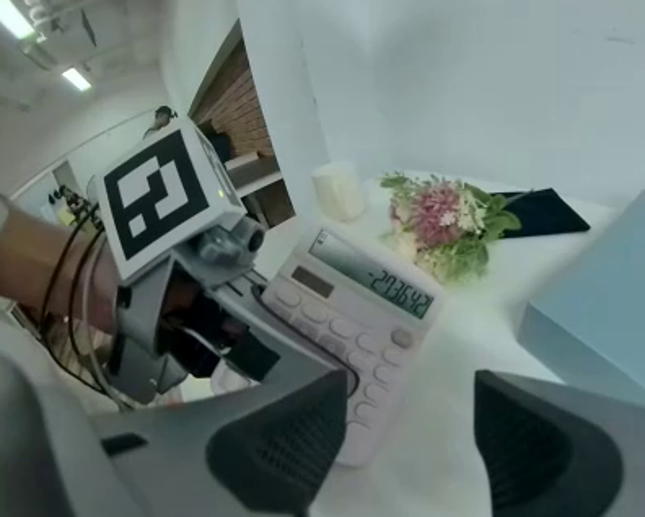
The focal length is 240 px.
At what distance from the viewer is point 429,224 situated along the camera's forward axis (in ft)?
0.750

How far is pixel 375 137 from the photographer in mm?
665

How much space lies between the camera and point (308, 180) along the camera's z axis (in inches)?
32.11

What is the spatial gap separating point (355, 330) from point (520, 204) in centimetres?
36.5

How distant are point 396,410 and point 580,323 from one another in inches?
6.05

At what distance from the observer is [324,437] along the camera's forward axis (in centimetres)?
8.3

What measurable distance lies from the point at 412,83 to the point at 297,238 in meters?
0.471

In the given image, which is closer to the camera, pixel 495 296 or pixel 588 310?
pixel 588 310

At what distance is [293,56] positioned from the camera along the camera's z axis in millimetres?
538

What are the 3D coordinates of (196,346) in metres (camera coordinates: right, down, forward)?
(-0.086, 0.057, 0.163)

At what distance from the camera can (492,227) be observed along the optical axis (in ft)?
0.769

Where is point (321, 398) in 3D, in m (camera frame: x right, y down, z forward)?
(-0.002, 0.050, 0.084)

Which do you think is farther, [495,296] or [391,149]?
[391,149]

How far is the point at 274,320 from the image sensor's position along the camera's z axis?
5.50 inches

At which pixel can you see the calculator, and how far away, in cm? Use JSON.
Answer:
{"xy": [359, 326], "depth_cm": 14.1}

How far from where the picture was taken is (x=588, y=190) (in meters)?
0.263

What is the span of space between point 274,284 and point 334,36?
0.668 meters

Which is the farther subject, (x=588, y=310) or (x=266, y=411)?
(x=588, y=310)
